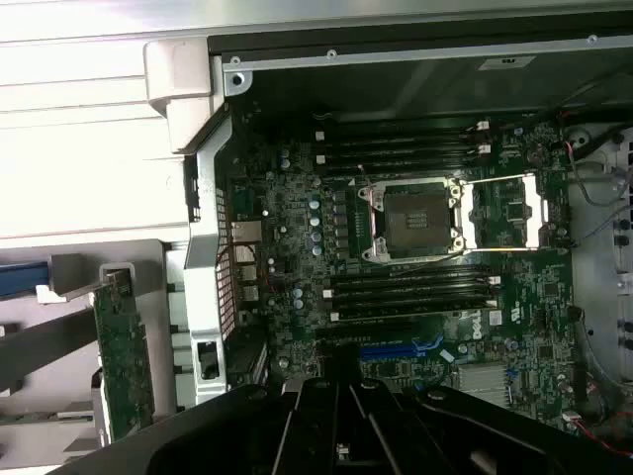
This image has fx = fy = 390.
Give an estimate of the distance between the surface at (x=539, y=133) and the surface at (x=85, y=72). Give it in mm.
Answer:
426
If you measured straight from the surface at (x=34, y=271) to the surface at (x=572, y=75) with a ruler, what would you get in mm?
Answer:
431
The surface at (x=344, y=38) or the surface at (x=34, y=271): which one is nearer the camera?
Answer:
surface at (x=344, y=38)
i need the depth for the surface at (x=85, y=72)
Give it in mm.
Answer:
365
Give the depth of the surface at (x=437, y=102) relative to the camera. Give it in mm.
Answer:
316
